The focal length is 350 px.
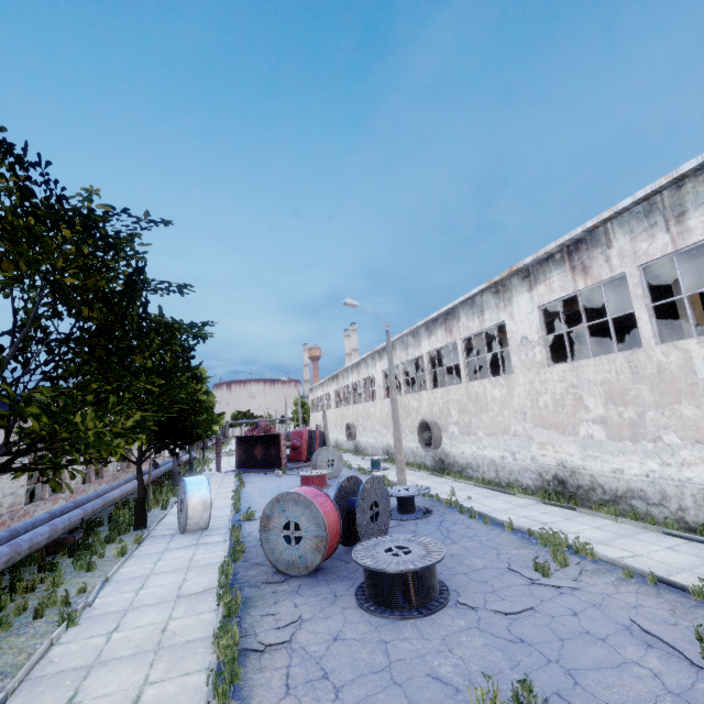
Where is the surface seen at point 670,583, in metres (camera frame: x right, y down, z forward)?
(6.58, 4.78, 7.27)

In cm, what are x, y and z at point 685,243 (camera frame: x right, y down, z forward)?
(955, -310, 1007)

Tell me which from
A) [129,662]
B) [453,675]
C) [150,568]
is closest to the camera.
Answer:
[453,675]

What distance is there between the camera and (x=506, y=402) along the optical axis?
55.7 feet

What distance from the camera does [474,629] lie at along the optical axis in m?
6.33

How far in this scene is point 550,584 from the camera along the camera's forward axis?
25.0 feet

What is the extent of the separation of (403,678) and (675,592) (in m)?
5.99

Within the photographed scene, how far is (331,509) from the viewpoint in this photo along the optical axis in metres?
9.52

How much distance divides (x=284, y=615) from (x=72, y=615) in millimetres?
4554

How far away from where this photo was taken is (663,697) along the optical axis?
461 cm

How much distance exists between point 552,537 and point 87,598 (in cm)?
1214

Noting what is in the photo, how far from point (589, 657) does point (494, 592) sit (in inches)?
88.9

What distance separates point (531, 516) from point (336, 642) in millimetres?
9157

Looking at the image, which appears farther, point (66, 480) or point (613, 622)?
point (66, 480)

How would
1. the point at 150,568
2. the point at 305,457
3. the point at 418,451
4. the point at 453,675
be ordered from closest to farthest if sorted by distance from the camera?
1. the point at 453,675
2. the point at 150,568
3. the point at 418,451
4. the point at 305,457

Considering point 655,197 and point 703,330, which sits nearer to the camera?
point 655,197

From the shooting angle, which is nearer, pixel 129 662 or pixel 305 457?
pixel 129 662

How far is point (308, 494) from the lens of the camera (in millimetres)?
9453

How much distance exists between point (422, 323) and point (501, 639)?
766 inches

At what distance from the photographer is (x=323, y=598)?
25.7ft

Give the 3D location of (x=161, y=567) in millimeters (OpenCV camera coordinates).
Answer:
(-5638, 6353, 10398)

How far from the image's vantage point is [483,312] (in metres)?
18.5

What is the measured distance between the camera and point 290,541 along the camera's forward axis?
30.9 ft
